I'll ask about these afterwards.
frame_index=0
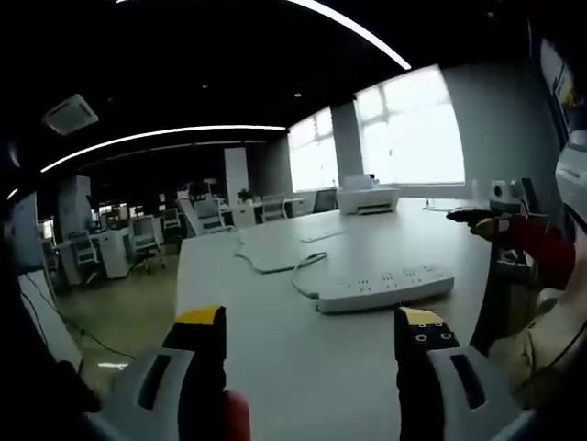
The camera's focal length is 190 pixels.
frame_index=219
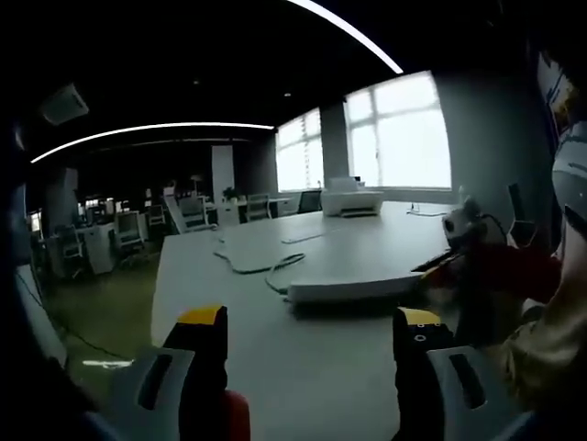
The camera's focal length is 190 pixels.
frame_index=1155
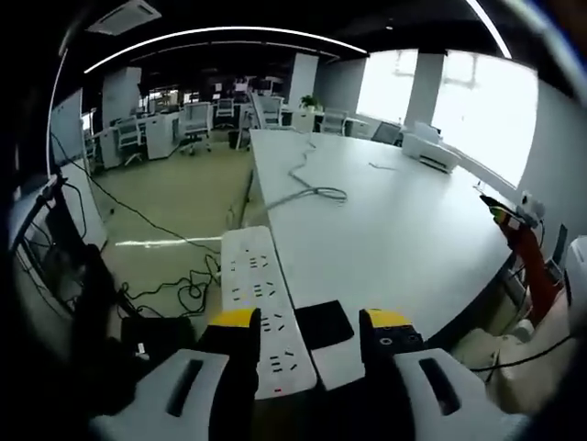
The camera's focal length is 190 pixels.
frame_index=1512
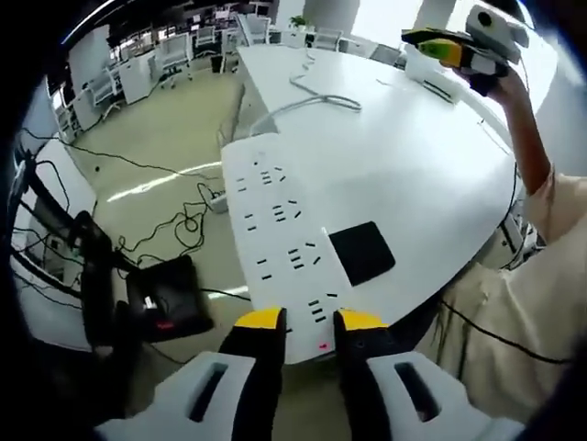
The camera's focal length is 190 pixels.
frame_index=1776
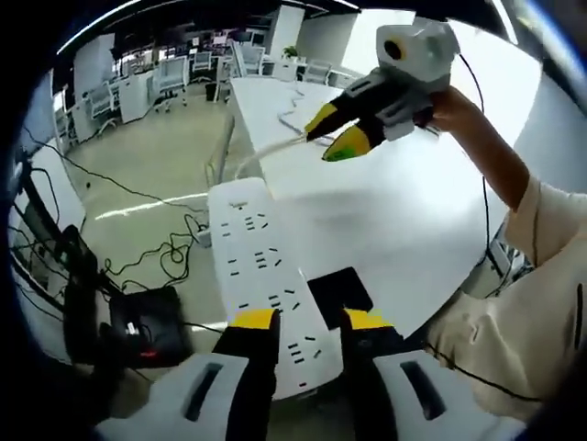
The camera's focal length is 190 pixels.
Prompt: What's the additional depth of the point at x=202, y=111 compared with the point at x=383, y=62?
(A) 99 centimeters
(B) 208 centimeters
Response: (B)

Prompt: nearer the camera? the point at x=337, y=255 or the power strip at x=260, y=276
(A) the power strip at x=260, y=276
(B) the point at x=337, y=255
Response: (A)

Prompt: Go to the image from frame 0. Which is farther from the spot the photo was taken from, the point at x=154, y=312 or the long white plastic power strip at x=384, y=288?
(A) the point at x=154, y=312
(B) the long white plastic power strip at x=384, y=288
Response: (A)

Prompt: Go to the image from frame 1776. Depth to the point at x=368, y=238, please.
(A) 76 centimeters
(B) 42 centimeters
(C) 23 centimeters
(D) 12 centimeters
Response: (C)

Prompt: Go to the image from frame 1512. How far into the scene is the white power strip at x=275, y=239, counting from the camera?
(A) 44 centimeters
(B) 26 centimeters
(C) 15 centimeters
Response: (C)

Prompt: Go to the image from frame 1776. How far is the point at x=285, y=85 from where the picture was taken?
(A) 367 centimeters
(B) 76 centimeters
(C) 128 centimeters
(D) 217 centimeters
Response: (B)

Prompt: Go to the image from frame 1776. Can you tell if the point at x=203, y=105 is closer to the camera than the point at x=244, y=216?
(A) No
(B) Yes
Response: (A)

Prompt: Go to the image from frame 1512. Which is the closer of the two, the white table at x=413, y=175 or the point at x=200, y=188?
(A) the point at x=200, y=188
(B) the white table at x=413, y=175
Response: (B)

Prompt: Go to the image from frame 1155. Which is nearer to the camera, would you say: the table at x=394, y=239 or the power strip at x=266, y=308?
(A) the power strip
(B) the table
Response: (A)

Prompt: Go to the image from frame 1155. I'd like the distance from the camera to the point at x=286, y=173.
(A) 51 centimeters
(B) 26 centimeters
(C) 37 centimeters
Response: (A)

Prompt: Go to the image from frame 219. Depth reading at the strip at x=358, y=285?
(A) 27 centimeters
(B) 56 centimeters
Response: (A)

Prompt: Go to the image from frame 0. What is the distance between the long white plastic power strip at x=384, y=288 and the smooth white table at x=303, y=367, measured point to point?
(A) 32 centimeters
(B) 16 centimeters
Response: (B)

